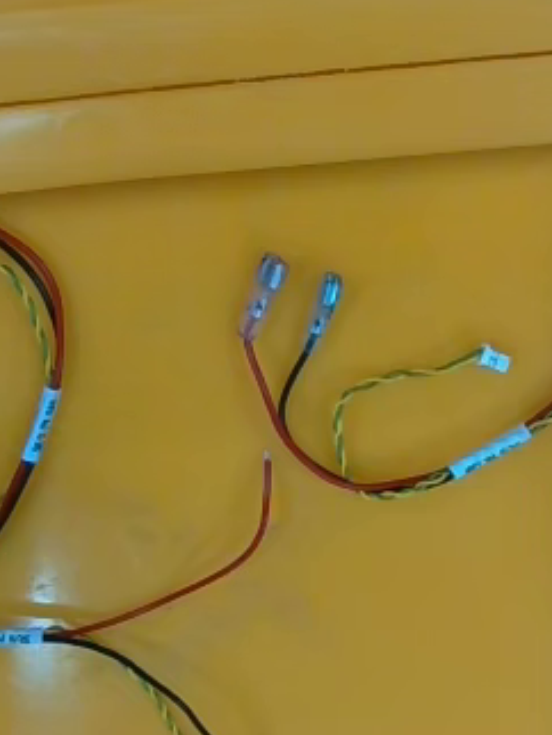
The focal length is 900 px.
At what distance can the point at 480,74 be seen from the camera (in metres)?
0.150

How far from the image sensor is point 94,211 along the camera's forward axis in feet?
0.750

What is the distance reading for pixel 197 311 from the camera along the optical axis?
23.8 cm

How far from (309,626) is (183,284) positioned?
114mm

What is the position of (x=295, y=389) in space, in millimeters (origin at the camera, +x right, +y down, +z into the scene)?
(5, 6, 245)

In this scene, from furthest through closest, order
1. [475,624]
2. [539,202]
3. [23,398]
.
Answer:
[475,624], [23,398], [539,202]

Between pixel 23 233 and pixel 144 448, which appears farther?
pixel 144 448

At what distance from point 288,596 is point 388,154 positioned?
15.8 cm

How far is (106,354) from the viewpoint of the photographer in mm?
244

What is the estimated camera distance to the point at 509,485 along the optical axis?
25.5 cm

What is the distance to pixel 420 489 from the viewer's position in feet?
0.814

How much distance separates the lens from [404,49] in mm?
149

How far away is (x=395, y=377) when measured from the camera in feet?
0.796

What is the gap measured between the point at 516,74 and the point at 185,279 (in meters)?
0.109

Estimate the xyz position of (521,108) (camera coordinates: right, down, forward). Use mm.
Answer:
(42, -45, 152)

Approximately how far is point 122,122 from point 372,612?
17.5 centimetres

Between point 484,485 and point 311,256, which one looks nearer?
point 311,256

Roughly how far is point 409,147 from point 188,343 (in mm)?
103

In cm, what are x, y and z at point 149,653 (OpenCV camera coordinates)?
(-3.9, 8.9, 28.4)

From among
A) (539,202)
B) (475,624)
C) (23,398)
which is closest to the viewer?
(539,202)

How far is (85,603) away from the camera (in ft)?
0.909

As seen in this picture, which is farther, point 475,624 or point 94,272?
point 475,624

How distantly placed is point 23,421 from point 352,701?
136 millimetres
